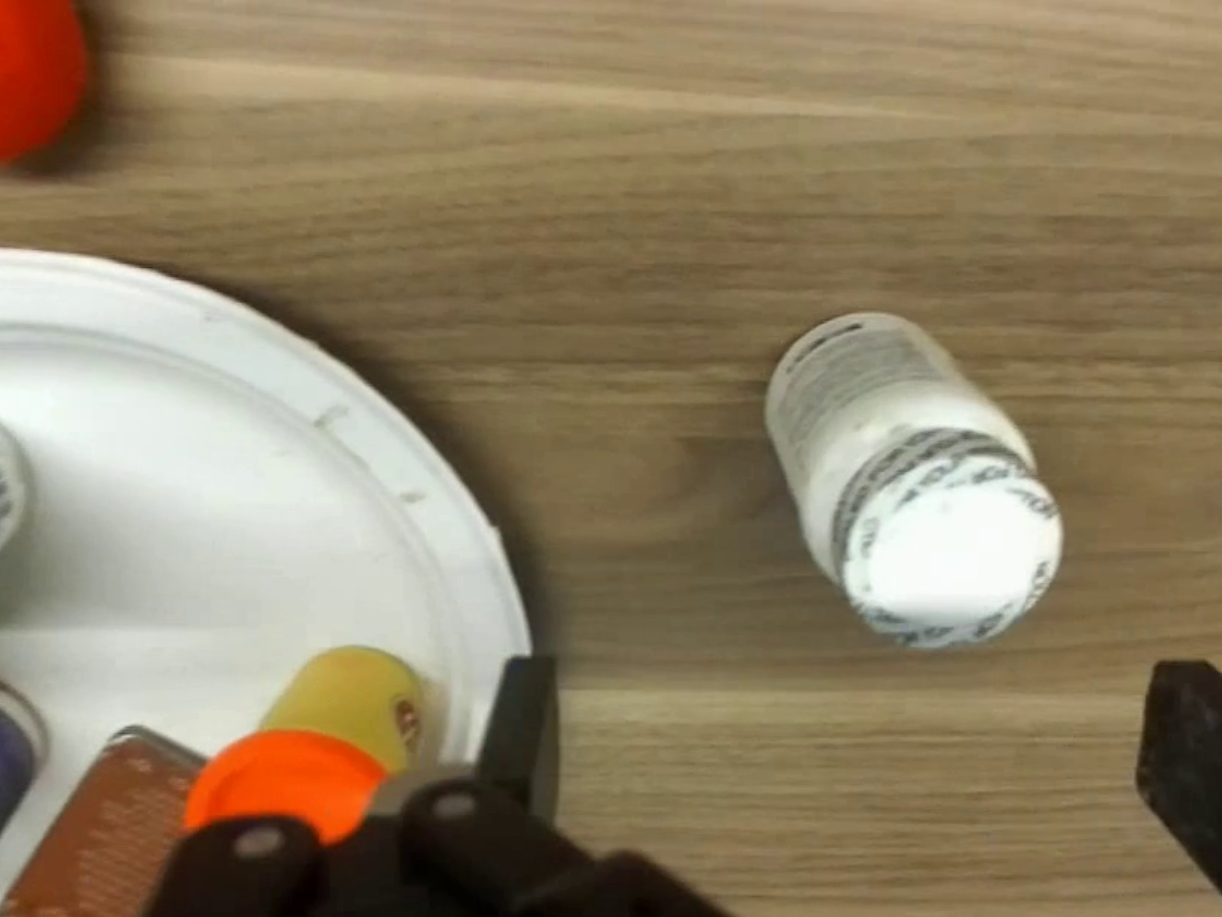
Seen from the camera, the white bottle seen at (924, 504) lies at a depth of 19.5 cm.
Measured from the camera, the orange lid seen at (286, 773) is 25.4 cm away.
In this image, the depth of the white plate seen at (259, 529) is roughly 28.1 cm.
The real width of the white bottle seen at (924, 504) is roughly 4.4 cm.
